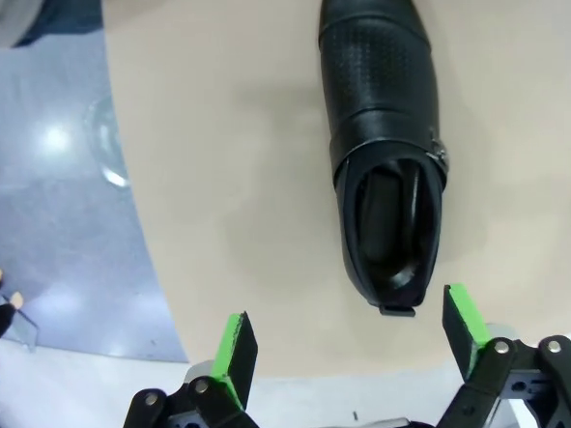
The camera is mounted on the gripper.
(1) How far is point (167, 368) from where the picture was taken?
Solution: I'd estimate 165.3 centimetres.
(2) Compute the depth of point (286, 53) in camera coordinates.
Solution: About 26.7 centimetres from the camera.
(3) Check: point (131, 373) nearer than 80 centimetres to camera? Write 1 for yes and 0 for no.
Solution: 0
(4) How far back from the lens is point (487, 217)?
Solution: Close to 29.9 centimetres.
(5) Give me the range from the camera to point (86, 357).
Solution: It's 172.5 centimetres away.
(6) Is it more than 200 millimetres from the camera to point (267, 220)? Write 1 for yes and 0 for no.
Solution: 1
